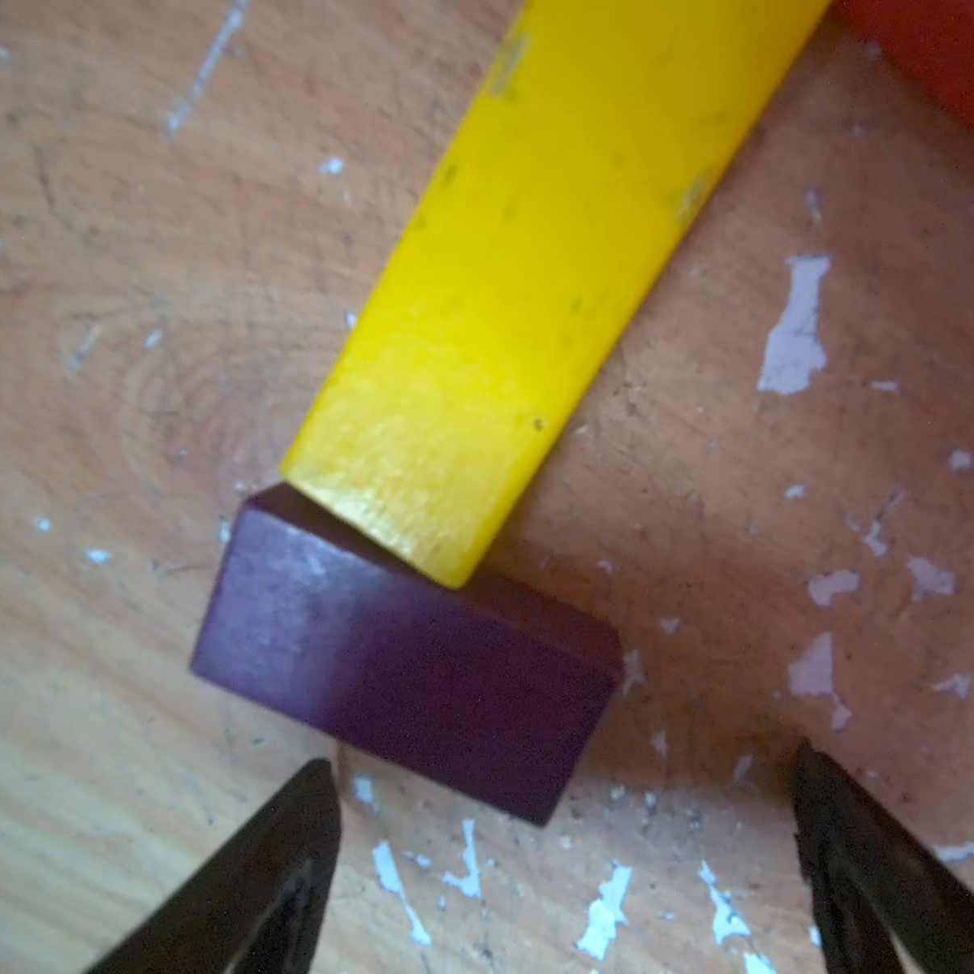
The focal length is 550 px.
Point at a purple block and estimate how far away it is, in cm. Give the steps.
Pixel: (407, 674)
Edges: (219, 570), (593, 733)
Size in pixels = √((593 - 219)² + (733 - 570)²) = 408 px
True size ≈ 5.9 cm
Distance from the camera = focal length × true size / size in pixels = 550 × 5.9 / 408 = 8.0 cm
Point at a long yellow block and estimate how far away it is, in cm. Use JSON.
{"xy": [547, 253], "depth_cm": 7.0}
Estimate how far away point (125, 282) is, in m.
0.086
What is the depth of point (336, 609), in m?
0.080
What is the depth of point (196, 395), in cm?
8.9
